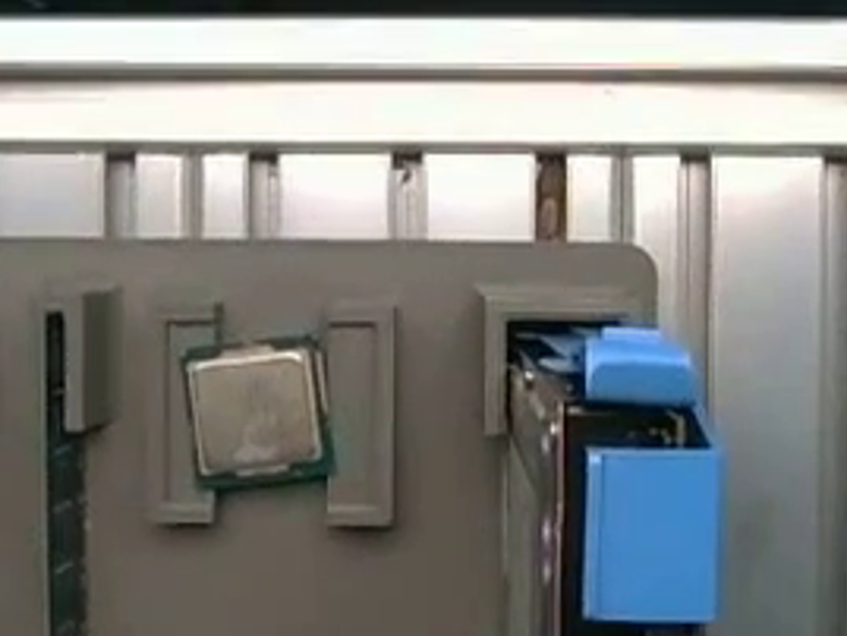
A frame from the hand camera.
how wide would u say the processor chip is
Answer:
3.6 cm
